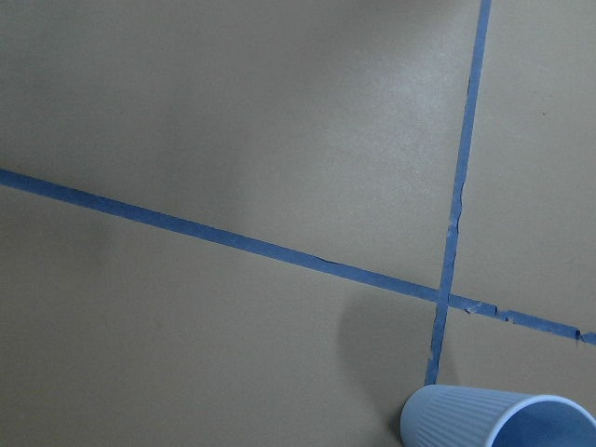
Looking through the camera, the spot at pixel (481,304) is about 13.4 in away.
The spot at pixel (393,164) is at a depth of 13.5 in.
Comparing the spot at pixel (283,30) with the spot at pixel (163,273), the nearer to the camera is the spot at pixel (163,273).
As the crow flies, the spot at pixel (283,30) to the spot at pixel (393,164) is 5.3 in.
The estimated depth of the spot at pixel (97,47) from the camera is 11.9 in.
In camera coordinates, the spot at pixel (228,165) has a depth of 12.2 in.
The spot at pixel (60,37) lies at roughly 11.7 in from the camera.
